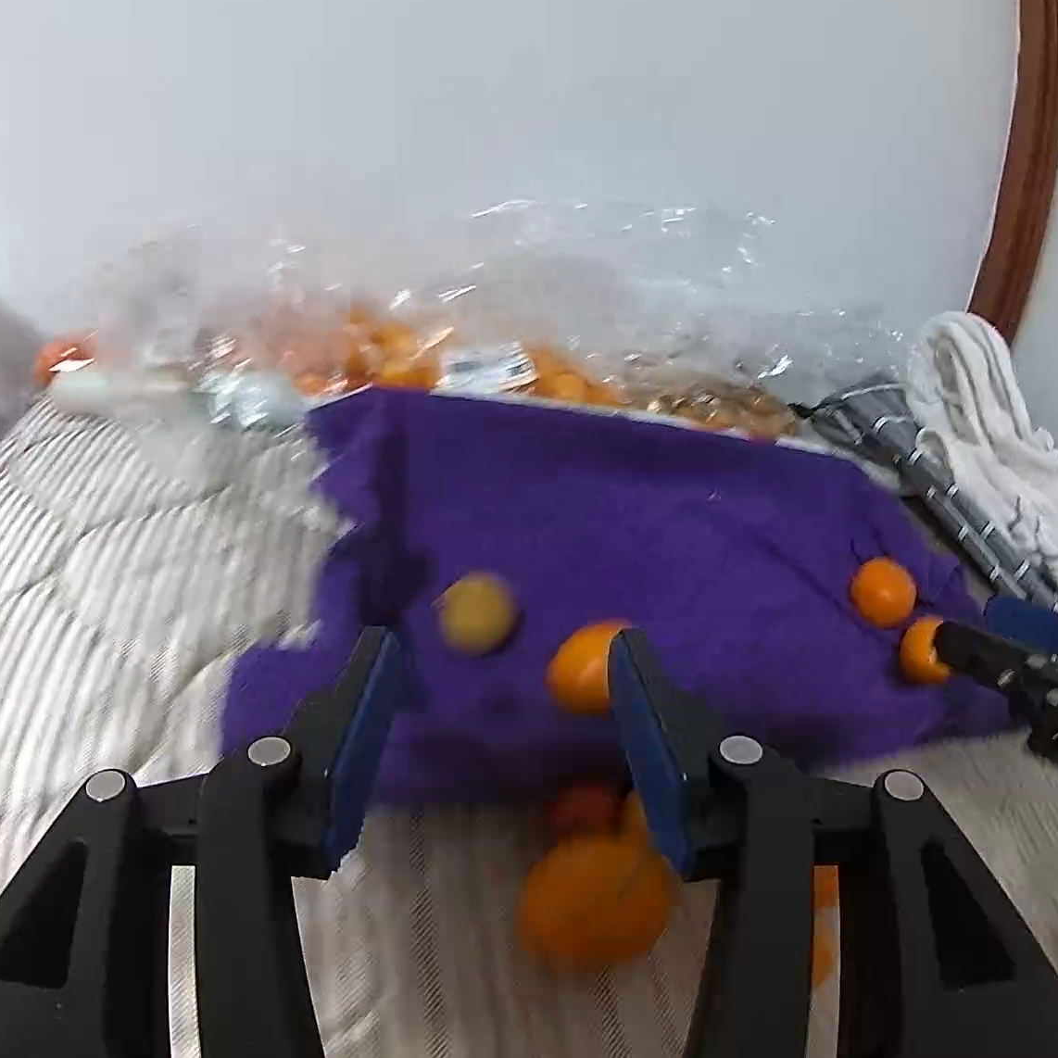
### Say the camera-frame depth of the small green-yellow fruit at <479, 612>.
19.7 centimeters

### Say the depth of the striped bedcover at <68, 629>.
17.4 centimeters

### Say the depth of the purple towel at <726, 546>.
29.5 centimeters

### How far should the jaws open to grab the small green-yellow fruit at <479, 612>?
2.9 centimeters

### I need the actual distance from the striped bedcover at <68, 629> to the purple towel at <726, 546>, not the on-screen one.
32.0 centimeters

